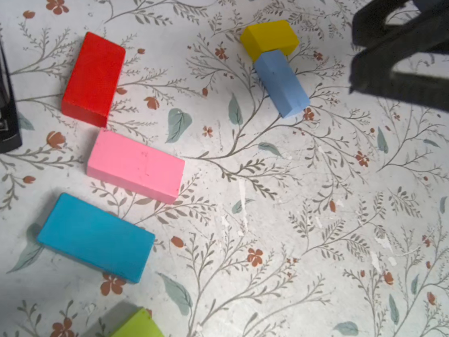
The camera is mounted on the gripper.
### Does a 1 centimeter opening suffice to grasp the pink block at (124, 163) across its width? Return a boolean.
false

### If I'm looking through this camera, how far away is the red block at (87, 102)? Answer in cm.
around 17.7 centimeters

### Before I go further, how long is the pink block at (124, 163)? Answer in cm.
around 5.9 centimeters

